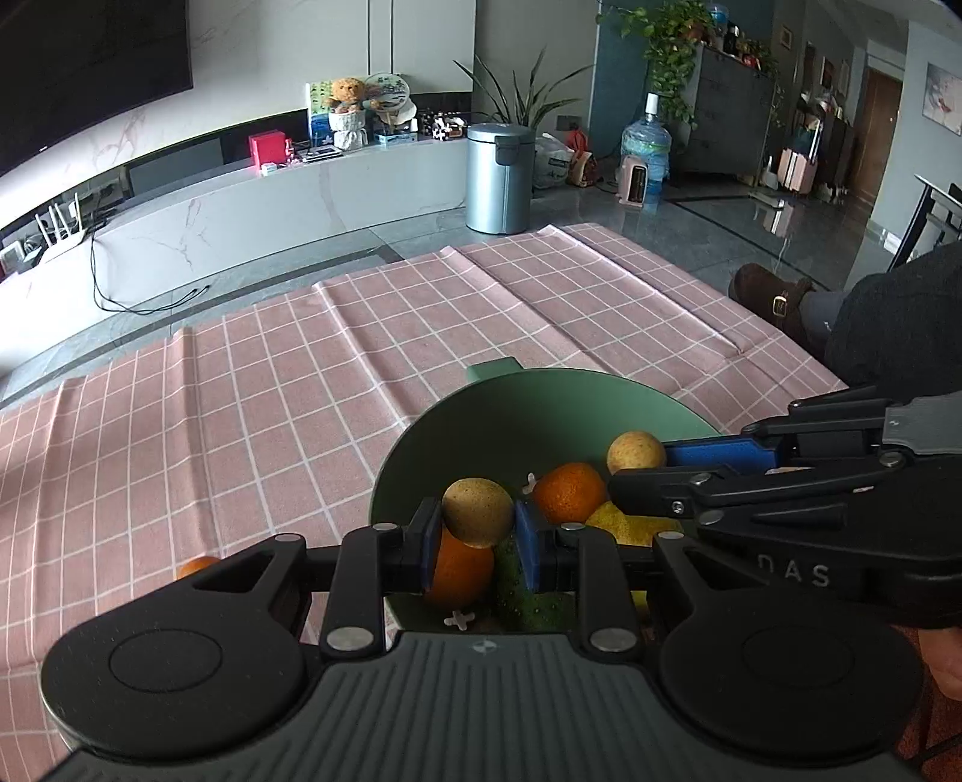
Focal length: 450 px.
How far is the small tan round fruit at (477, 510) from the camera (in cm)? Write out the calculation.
Real span ~ 2.4 cm
Edge pixels: (476, 478), (479, 548)
Span in pixels = sqrt((479 - 476)**2 + (548 - 478)**2) = 70 px
Depth = focal length * real span / span in pixels = 450 * 2.4 / 70 = 15.4 cm
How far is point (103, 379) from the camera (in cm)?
35.5
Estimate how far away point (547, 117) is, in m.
1.964
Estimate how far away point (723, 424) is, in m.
0.345
